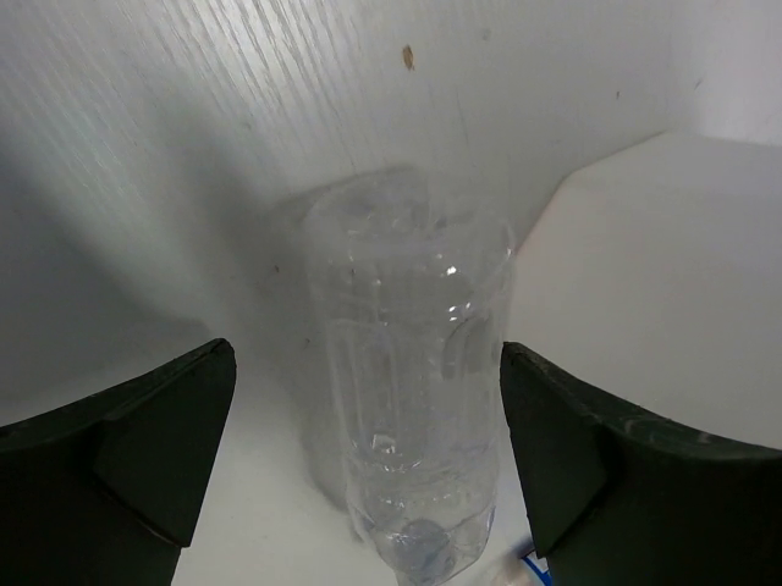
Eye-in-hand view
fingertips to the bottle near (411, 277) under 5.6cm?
yes
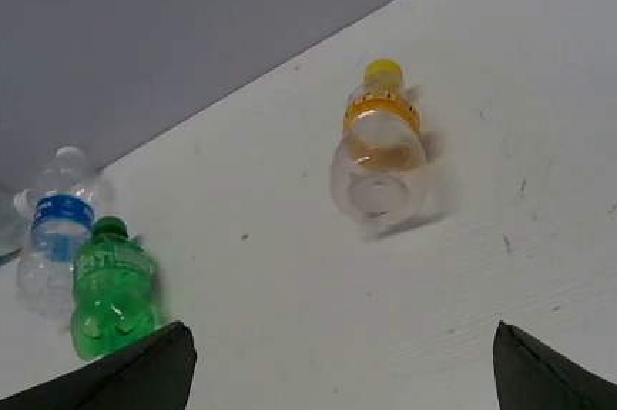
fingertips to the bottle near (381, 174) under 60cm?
yes
